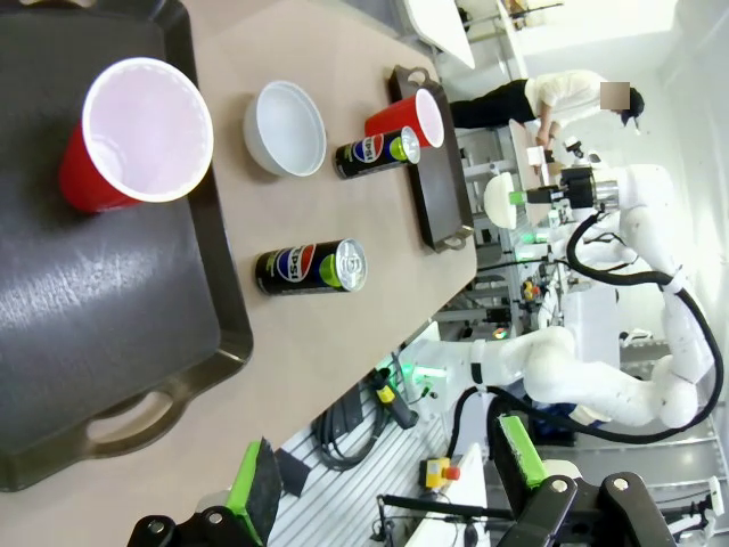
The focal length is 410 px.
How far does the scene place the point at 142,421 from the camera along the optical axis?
0.992ft

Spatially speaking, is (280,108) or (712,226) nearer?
(280,108)

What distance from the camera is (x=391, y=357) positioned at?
964mm

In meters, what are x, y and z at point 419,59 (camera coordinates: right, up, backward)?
(0.137, 0.542, -0.914)

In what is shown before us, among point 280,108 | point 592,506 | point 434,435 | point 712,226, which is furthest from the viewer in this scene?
point 712,226

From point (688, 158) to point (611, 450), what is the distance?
3140mm

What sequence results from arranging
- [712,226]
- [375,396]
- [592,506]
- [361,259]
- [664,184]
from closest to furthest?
[592,506], [361,259], [664,184], [375,396], [712,226]

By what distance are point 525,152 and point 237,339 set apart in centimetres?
227.5

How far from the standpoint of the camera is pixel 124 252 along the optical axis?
0.305 meters

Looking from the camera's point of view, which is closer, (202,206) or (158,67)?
(158,67)

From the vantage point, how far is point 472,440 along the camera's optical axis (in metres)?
1.330

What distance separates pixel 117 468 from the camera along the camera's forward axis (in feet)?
0.908

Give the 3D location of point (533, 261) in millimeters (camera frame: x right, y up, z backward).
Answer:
(1084, 117, -2490)

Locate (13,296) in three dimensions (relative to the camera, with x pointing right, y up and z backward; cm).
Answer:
(-25.1, -1.2, -21.9)

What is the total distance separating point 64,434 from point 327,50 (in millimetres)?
616

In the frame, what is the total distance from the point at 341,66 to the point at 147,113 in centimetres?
43.8

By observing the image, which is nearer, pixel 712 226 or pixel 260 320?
pixel 260 320

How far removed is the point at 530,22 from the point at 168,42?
434.6cm

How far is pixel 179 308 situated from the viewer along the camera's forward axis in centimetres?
35.0

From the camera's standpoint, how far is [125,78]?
8.40 inches

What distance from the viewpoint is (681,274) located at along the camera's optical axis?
0.621 m

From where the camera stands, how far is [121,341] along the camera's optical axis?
29.7cm

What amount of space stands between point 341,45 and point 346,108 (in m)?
0.125
